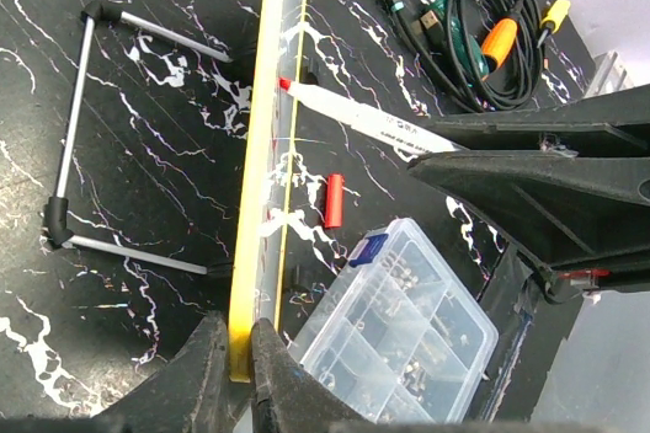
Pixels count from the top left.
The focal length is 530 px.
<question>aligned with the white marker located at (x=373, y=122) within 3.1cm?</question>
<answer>no</answer>
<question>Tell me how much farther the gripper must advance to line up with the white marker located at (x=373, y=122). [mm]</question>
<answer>83mm forward.</answer>
